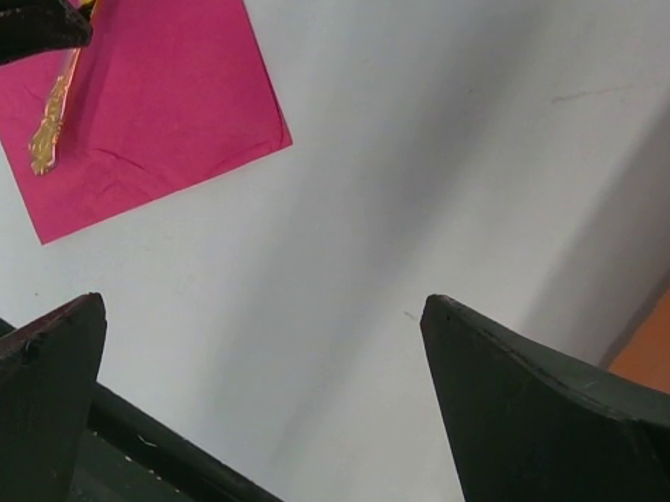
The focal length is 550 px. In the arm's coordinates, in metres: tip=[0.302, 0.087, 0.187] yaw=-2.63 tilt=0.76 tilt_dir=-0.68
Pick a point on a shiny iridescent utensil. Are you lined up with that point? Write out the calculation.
Shiny iridescent utensil: at (52, 123)
Where the gripper would land if lowered straight down: (369, 215)
Error right in the image ≈ -0.208 m
Error up in the image ≈ 0.053 m
Image right, in the arm's axes = (cos(yaw), sin(yaw)) = (cos(-2.63), sin(-2.63)) = (-0.872, -0.490)
Image up, in the arm's axes = (-sin(yaw), cos(yaw)) = (0.490, -0.872)
Move = error right · image right + error up · image up = -0.208 · (-0.872, -0.490) + 0.053 · (0.490, -0.872) = (0.207, 0.056) m
Goal = tip + move = (0.302, 0.087) + (0.207, 0.056) = (0.509, 0.143) m
Length of the move = √(0.207² + 0.056²) = 0.214 m
Lined up (within 0.02 m)? 0.214 ≥ 0.02, so no
